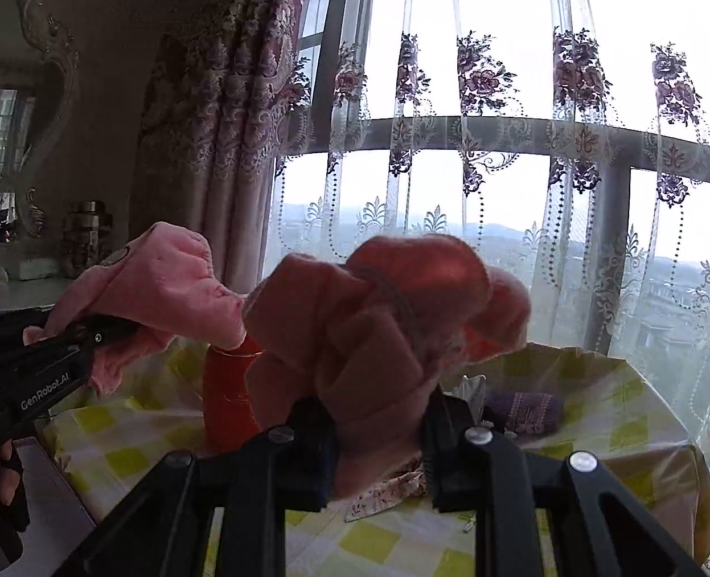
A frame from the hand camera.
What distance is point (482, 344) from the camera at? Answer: Approximately 106 mm.
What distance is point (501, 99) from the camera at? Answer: Approximately 551 mm.
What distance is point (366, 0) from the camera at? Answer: Approximately 670 mm.
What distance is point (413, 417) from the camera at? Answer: Approximately 92 mm.
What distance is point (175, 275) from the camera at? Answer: Approximately 185 mm.
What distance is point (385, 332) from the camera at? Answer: Approximately 94 mm.
